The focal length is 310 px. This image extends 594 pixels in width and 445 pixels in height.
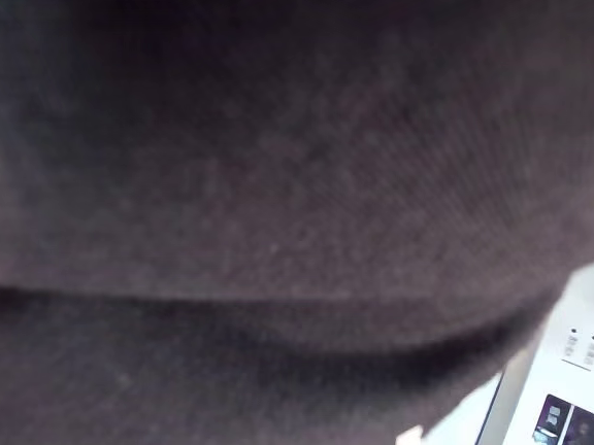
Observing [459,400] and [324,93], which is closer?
[324,93]

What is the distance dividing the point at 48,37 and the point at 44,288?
45mm

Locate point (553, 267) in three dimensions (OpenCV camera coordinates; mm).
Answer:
(54, 9, 63)

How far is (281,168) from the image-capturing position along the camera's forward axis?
4.1 cm

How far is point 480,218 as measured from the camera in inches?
1.65

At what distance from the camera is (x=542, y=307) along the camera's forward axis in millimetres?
80

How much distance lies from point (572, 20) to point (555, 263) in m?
0.044

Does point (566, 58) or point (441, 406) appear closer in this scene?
point (566, 58)

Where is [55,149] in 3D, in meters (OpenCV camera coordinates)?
(-0.037, -0.011, 0.049)

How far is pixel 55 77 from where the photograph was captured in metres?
0.046

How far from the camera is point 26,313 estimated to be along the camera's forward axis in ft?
0.203

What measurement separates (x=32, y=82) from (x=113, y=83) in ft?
0.036

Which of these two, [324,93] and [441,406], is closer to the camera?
[324,93]

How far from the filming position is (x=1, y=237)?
0.054 m

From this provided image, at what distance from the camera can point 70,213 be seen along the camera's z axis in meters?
0.054

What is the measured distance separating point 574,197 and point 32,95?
7.6 cm

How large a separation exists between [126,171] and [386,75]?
4.3 centimetres

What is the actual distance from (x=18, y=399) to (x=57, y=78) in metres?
0.051

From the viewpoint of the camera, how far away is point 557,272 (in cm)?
6.5

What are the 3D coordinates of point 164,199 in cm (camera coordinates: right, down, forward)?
(-2.0, -0.4, 4.9)

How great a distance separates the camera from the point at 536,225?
4.2 cm
